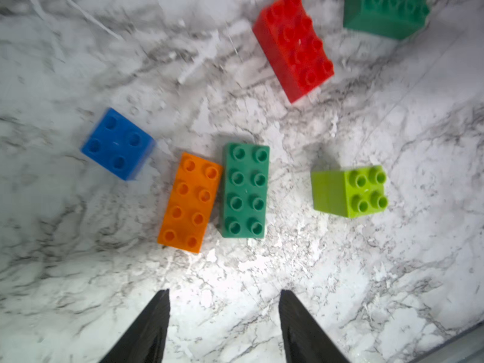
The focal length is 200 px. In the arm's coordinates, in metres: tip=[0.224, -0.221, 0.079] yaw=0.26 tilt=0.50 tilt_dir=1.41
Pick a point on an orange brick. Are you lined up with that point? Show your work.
Orange brick: pixel (194, 192)
Where the gripper would land: (203, 254)
Error right in the image ≈ -0.008 m
Error up in the image ≈ 0.045 m
Image right, in the arm's axes = (cos(yaw), sin(yaw)) = (cos(0.26), sin(0.26)) = (0.966, 0.257)
Image up, in the arm's axes = (-sin(yaw), cos(yaw)) = (-0.257, 0.966)
Move = error right × image right + error up × image up = -0.008 × (0.966, 0.257) + 0.045 × (-0.257, 0.966) = (-0.019, 0.041) m
Goal = tip + move = (0.224, -0.221) + (-0.019, 0.041) = (0.205, -0.180) m
Distance to move = √((-0.019)² + 0.041²) = 0.045 m
Lined up (within 0.02 m)? 0.045 ≥ 0.02, so no
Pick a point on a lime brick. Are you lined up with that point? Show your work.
Lime brick: pixel (347, 192)
Where the gripper would land: (203, 254)
Error right in the image ≈ 0.092 m
Error up in the image ≈ 0.046 m
Image right, in the arm's axes = (cos(yaw), sin(yaw)) = (cos(0.26), sin(0.26)) = (0.966, 0.257)
Image up, in the arm's axes = (-sin(yaw), cos(yaw)) = (-0.257, 0.966)
Move = error right × image right + error up × image up = 0.092 × (0.966, 0.257) + 0.046 × (-0.257, 0.966) = (0.077, 0.068) m
Goal = tip + move = (0.224, -0.221) + (0.077, 0.068) = (0.301, -0.153) m
Distance to move = √(0.077² + 0.068²) = 0.103 m
Lined up (within 0.02 m)? 0.103 ≥ 0.02, so no
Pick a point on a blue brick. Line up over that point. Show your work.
Blue brick: pixel (119, 145)
Where the gripper would land: (203, 254)
Error right in the image ≈ -0.054 m
Error up in the image ≈ 0.072 m
Image right, in the arm's axes = (cos(yaw), sin(yaw)) = (cos(0.26), sin(0.26)) = (0.966, 0.257)
Image up, in the arm's axes = (-sin(yaw), cos(yaw)) = (-0.257, 0.966)
Move = error right × image right + error up × image up = -0.054 × (0.966, 0.257) + 0.072 × (-0.257, 0.966) = (-0.071, 0.056) m
Goal = tip + move = (0.224, -0.221) + (-0.071, 0.056) = (0.153, -0.165) m
Distance to move = √((-0.071)² + 0.056²) = 0.090 m
Lined up to begin with (within 0.02 m)? 0.090 ≥ 0.02, so no
